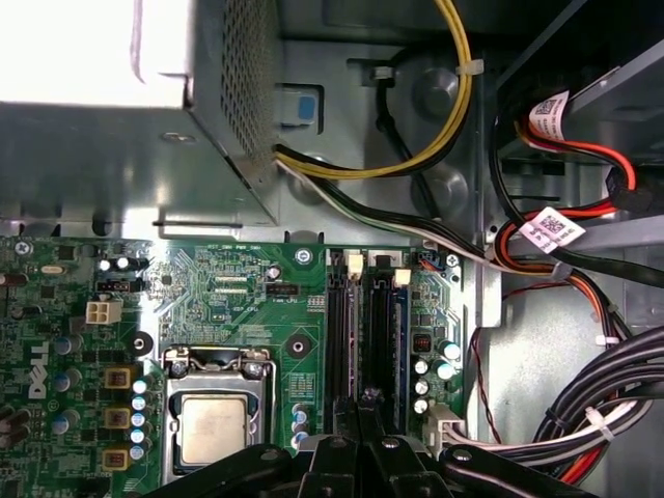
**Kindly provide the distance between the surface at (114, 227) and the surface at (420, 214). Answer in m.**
Around 0.155 m

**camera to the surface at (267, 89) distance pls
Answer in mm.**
Around 153 mm

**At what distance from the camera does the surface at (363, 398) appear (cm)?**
Around 19.0 cm

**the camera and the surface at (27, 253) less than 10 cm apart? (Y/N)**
N

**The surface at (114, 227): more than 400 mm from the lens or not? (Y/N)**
N

